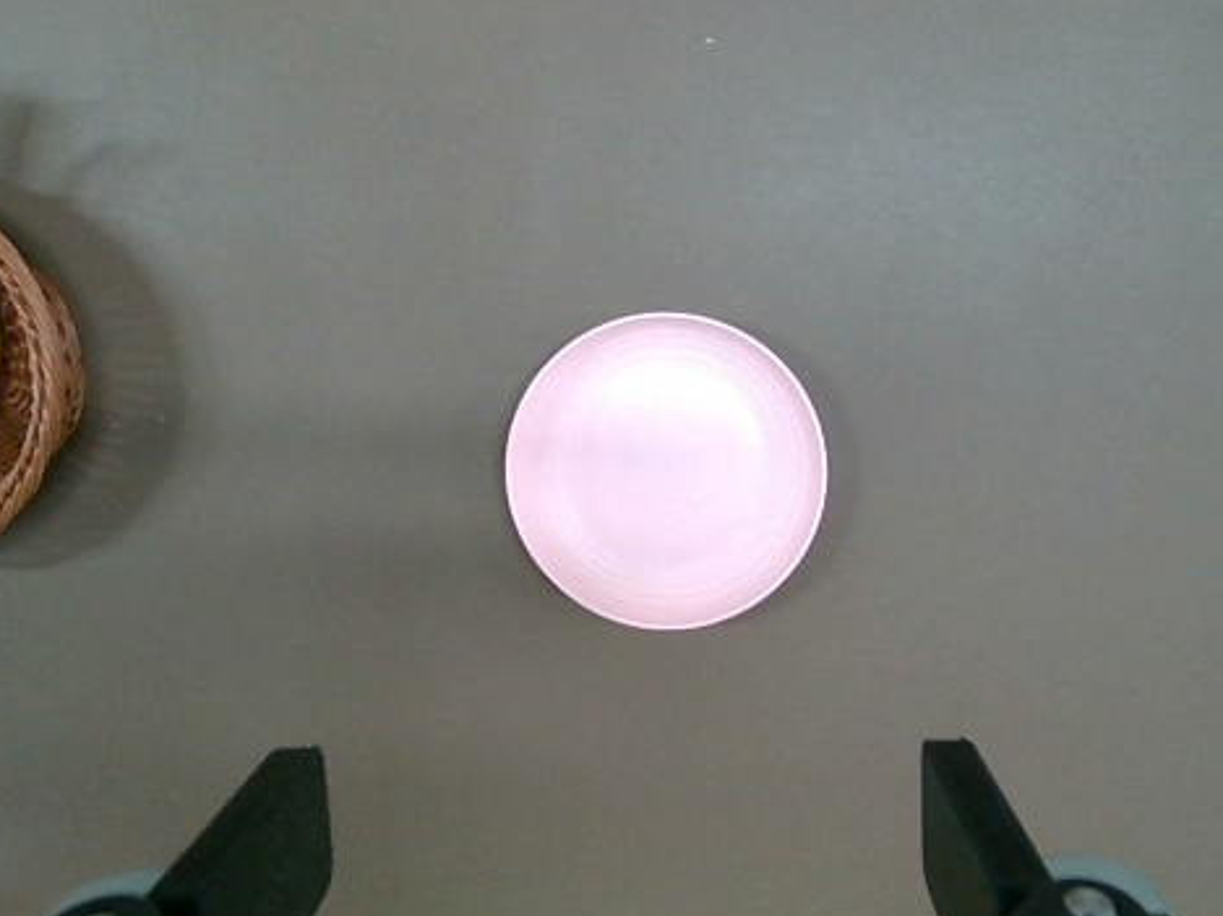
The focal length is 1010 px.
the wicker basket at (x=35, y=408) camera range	584 mm
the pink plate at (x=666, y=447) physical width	195 mm
